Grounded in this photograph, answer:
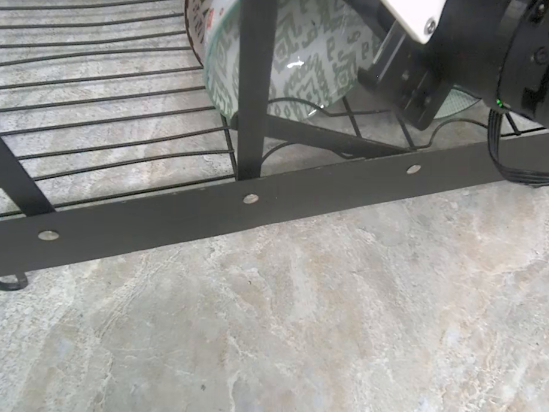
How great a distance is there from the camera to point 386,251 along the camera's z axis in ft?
0.879

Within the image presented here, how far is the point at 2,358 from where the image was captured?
0.223m

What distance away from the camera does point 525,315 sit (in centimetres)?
25.4

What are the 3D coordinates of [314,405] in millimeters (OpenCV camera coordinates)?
(23, 105, 222)

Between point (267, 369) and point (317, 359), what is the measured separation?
0.096 feet

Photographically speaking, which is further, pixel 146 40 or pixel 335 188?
pixel 146 40

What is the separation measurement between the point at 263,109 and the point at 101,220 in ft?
0.310

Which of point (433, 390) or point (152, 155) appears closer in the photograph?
point (433, 390)

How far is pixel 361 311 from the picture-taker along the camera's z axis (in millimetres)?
248

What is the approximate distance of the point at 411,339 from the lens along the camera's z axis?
0.242 metres

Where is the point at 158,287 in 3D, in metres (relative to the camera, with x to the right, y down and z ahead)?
(-0.068, 0.046, 0.246)

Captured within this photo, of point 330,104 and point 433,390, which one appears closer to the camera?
point 433,390

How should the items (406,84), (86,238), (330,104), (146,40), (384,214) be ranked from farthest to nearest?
(146,40)
(330,104)
(384,214)
(86,238)
(406,84)

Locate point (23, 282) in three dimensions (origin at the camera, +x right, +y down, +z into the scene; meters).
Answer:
(-0.139, 0.040, 0.235)

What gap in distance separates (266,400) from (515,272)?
18.8cm

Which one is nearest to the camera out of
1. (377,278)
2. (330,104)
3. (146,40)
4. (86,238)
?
(86,238)

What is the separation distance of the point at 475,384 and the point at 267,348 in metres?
0.128

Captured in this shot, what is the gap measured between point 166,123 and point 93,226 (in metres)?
0.117

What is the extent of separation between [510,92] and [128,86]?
257 millimetres

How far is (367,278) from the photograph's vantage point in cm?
25.9

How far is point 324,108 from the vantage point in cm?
30.0

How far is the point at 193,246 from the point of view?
0.260 metres

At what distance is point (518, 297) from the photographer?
0.853ft
